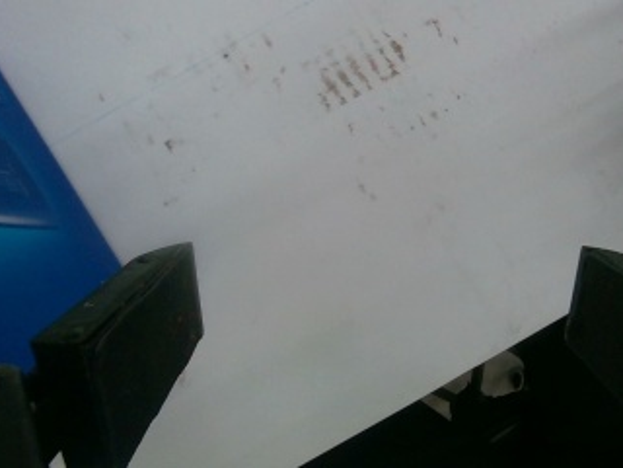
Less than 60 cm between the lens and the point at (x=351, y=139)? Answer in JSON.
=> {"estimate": true}
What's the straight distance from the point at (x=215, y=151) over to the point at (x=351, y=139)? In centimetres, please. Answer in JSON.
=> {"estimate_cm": 10.3}
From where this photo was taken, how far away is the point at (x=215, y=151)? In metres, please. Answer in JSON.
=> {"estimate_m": 0.322}
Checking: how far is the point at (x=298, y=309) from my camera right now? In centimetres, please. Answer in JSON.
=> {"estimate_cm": 33.1}
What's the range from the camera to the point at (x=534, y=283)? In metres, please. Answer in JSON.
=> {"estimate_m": 0.341}
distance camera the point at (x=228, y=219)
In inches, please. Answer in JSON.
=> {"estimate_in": 12.7}
